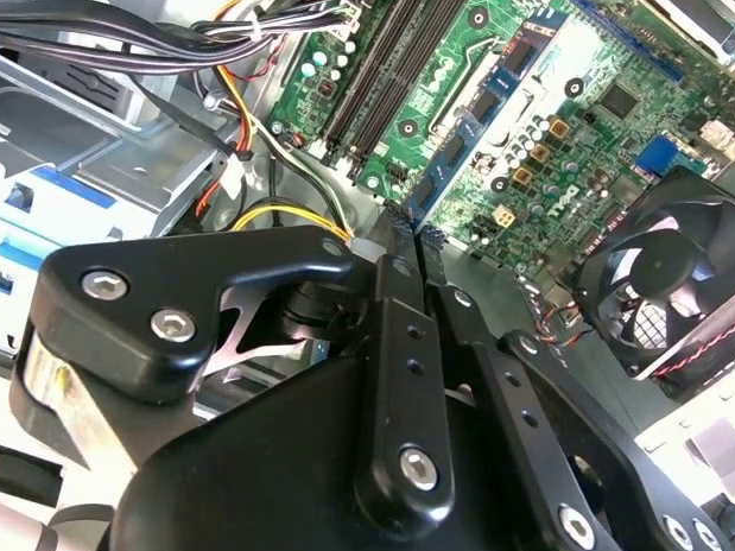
[request] how far away is the fan located at 673,286 from the camera in this shot
Give it in inches. No need to be exact. Number only.
[reply] 9
[request] What is the distance between the camera and the point at 487,489 (inches)? No need to be exact. Number only.
[reply] 3
[request] Estimate depth: the point at 271,240. Give it in inches. No need to be exact. Number only.
[reply] 4
[request] What's the camera's distance to the point at 490,235 (inches)? No need to be exact. Number only.
[reply] 13
[request] Can you tell how far the point at 154,278 is from the camera (inches)? No need to be exact. Number only.
[reply] 3
[request] Work out how far the point at 487,489 is from the point at 686,266. Give it in inches. No need to be exact. Number only.
[reply] 8
[request] which of the point at 686,266 and the point at 397,126 does the camera see from farther away
[reply] point at 397,126
